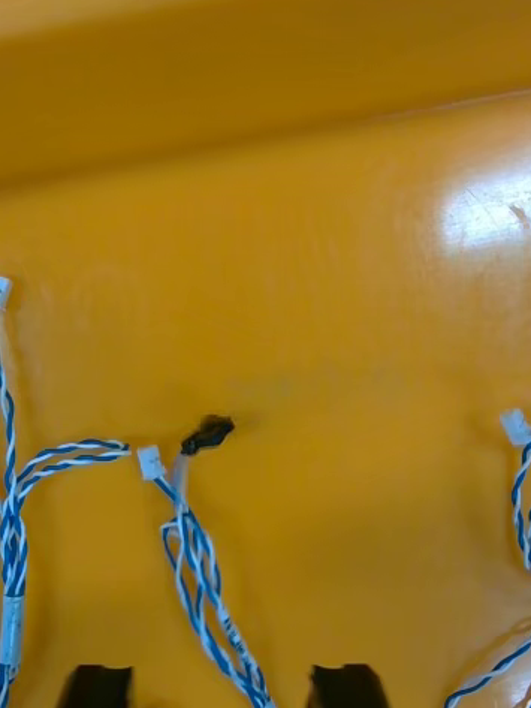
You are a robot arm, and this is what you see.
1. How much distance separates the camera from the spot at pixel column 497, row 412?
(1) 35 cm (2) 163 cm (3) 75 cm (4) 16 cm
4
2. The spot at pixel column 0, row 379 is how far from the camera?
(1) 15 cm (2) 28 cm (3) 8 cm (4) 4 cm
1
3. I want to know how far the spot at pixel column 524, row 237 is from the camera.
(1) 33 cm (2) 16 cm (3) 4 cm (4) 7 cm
2
